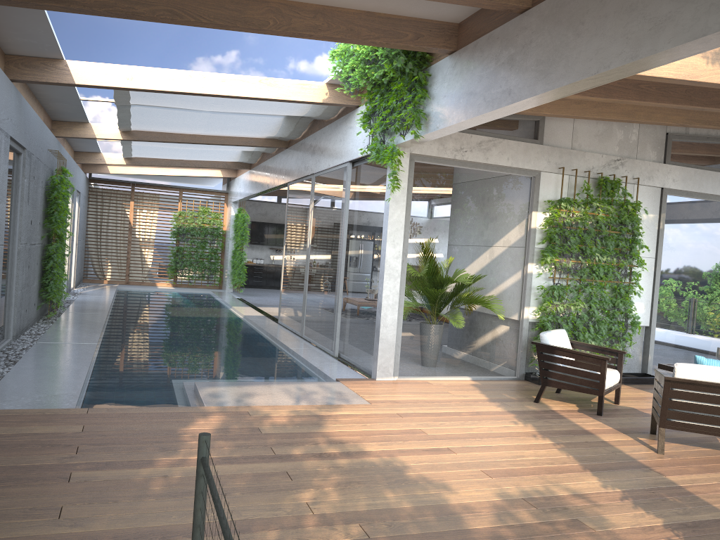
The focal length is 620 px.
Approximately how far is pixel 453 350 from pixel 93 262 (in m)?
14.9

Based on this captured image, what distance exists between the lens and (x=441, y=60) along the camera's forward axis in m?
6.11

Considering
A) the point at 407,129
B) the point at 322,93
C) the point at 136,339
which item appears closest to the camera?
the point at 407,129

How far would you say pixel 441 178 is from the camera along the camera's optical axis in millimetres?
7421

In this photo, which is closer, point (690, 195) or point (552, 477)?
point (552, 477)

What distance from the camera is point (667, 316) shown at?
8725 millimetres

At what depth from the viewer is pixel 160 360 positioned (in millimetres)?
7910

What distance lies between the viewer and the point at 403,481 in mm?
4030

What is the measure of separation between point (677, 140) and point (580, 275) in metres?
2.56

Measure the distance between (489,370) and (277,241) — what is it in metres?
14.9

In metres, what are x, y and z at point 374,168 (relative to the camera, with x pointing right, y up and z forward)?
(0.18, 1.30, 7.95)

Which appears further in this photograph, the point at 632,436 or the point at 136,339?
the point at 136,339

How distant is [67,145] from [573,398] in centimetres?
1144

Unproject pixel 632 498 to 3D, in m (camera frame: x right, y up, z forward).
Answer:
(1.77, -1.48, 4.05)

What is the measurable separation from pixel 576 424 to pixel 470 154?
11.0 ft

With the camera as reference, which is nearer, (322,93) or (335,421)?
(335,421)

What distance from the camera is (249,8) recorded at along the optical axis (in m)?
5.20

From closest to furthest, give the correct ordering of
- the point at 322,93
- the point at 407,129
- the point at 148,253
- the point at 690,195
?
the point at 407,129, the point at 322,93, the point at 690,195, the point at 148,253

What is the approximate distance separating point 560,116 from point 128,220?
1487 centimetres

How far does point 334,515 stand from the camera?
135 inches

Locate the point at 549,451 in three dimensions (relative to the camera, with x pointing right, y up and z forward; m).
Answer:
(1.50, -1.44, 4.94)

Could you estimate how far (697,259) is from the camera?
29.0 feet

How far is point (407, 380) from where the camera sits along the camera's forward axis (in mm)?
7361
